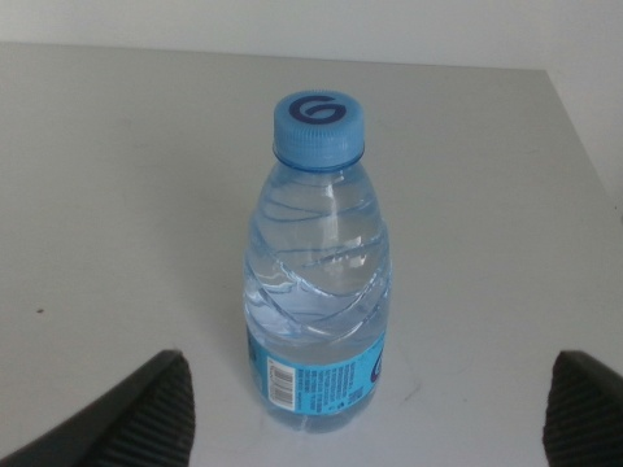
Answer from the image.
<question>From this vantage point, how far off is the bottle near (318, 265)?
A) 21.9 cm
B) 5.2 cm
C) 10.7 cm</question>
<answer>A) 21.9 cm</answer>
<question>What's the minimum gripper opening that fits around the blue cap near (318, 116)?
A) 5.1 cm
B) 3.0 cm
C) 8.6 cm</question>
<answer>B) 3.0 cm</answer>
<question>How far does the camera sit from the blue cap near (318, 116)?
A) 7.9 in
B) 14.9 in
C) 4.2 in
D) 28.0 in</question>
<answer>A) 7.9 in</answer>
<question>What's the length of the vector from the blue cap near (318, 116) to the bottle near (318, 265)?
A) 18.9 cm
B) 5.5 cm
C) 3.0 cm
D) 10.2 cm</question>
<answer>B) 5.5 cm</answer>
